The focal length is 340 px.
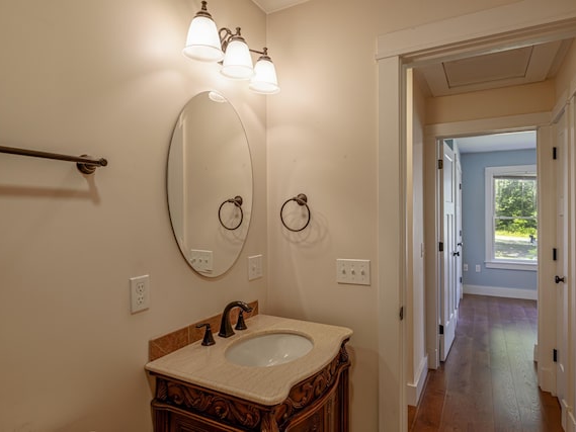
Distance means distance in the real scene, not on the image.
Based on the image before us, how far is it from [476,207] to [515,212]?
613mm

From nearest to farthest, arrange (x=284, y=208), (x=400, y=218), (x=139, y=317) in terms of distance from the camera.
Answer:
1. (x=139, y=317)
2. (x=400, y=218)
3. (x=284, y=208)

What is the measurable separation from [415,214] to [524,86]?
4.64 feet

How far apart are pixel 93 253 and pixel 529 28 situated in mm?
1732

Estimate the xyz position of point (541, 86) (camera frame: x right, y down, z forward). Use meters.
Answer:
(2.00, -1.02, 2.61)

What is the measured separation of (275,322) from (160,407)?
60cm

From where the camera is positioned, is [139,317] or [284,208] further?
[284,208]

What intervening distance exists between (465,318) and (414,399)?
250 centimetres

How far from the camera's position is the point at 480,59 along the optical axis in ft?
7.56

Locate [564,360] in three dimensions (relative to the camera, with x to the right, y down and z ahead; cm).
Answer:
(194, 101, 231)

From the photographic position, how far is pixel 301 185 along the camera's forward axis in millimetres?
1734

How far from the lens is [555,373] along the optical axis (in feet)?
8.40

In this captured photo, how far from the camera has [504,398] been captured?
2.54 meters

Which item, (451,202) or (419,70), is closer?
(419,70)

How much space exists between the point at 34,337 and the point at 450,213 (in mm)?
3667

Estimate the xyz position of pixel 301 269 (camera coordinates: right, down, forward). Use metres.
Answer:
(0.07, 0.28, 1.75)

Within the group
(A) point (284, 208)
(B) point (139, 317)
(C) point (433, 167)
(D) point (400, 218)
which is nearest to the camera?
(B) point (139, 317)

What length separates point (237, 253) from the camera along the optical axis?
1.63 metres

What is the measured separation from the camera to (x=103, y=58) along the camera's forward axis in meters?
1.05

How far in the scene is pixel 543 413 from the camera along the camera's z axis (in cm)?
235

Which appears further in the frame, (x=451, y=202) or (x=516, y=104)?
(x=451, y=202)

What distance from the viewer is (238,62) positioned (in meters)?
1.37

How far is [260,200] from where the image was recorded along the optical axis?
1.80 metres
